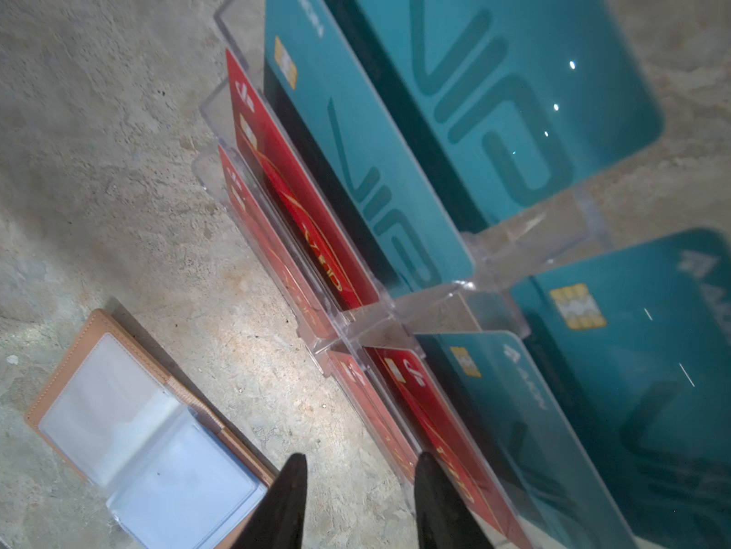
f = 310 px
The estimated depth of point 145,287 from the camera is 18 centimetres.
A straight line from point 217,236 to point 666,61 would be 23 centimetres long.
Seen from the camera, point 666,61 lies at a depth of 15 centimetres.
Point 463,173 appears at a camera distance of 8 centimetres.
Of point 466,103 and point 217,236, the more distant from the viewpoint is point 217,236.
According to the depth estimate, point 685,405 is 7 centimetres from the camera.
